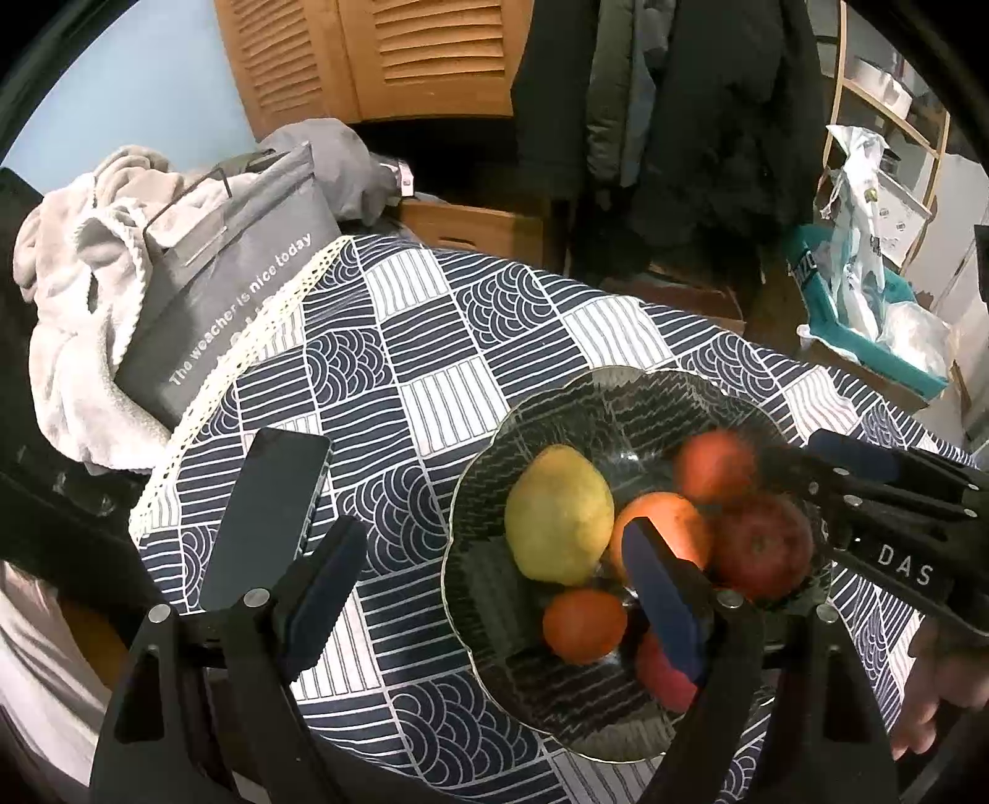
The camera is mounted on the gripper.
### 1.5 in: is the yellow fruit near (x=561, y=506) wider than that?
Yes.

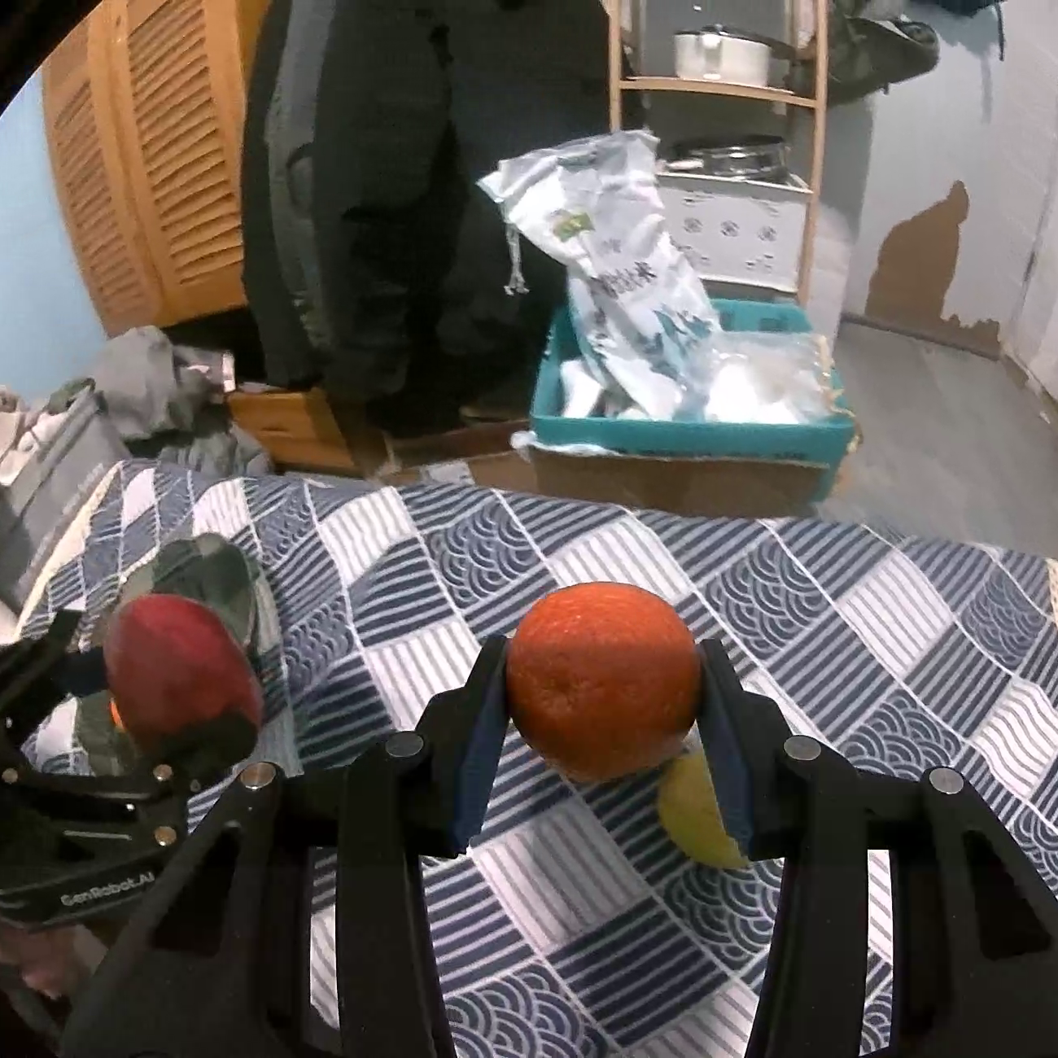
### 3 in: is the orange near (x=603, y=662) wider than that?
No.

